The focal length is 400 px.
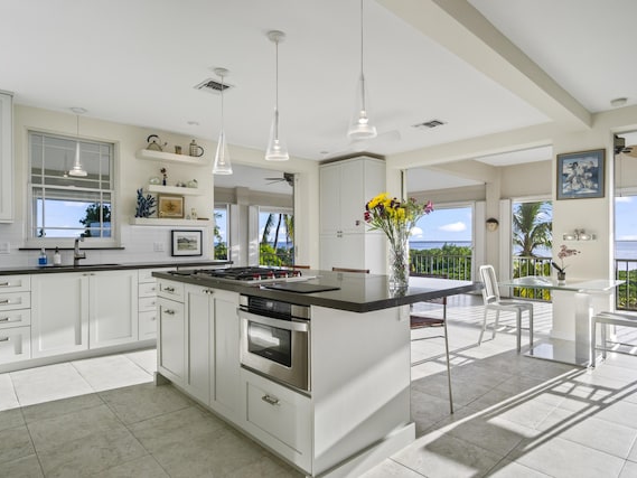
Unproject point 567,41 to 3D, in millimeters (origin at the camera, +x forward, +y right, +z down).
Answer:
(2832, 1799, -1425)

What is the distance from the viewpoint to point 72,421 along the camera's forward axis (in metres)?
2.65

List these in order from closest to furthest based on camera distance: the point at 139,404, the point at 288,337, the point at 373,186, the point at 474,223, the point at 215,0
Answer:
the point at 288,337 < the point at 215,0 < the point at 139,404 < the point at 373,186 < the point at 474,223

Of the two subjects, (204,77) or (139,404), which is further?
(204,77)

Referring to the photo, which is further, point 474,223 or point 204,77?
point 474,223

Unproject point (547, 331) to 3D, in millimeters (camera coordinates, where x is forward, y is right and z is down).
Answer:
(4843, 2837, 1147)

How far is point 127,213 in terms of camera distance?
4811mm

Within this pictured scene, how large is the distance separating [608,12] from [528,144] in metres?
2.62

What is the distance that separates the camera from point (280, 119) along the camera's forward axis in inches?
183

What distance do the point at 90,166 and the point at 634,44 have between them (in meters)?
5.34

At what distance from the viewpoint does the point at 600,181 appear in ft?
13.9

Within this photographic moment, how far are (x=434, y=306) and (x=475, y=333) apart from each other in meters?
2.19

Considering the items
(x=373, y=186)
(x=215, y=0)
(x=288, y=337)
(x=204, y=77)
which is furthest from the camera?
(x=373, y=186)

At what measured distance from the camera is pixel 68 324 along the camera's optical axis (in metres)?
3.93

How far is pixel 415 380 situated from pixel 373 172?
12.6 feet

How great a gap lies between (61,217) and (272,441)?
383 centimetres

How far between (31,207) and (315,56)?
3.44m

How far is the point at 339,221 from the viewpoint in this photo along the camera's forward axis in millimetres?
6542

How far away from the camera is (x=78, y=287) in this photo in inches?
157

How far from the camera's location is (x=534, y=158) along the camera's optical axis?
7.19 metres

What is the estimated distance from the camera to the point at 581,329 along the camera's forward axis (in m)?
3.71

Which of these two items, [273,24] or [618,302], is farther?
[618,302]

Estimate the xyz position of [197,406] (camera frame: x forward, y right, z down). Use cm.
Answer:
(282, -84, 117)
